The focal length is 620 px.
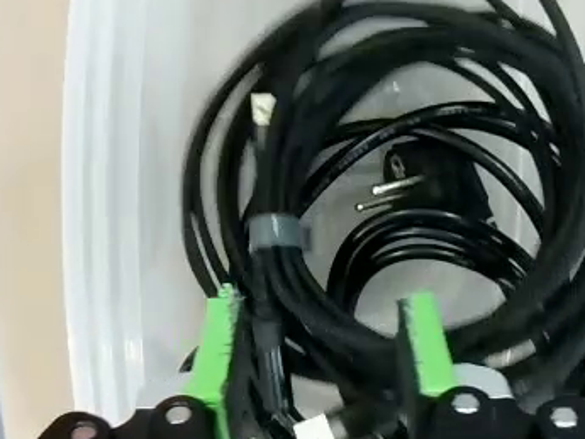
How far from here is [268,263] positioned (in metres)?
0.188

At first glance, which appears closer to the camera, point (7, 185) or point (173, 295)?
point (173, 295)

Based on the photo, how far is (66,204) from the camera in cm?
14.6

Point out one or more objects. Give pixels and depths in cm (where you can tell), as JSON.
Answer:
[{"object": "small white connector", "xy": [316, 438], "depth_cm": 17.8}, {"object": "grey tie", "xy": [273, 233]}]

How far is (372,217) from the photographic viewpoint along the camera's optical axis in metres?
0.228

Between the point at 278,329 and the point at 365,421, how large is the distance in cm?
3.8

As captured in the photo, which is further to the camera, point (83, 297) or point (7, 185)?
point (7, 185)

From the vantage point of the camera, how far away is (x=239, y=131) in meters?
0.222

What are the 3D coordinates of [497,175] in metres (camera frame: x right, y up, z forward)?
(0.075, 0.016, 0.217)

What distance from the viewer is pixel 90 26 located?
141 millimetres

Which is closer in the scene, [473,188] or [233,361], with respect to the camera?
[233,361]

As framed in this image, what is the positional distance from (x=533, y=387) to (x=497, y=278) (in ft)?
0.172

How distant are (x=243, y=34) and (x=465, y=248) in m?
0.124

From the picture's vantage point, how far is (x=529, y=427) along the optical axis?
0.101 meters

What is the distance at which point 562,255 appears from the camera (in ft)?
0.560

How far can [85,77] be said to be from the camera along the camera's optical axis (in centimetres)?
14.2

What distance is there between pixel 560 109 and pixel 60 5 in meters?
0.210

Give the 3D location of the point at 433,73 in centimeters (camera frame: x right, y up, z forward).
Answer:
(5.7, 5.9, 24.2)
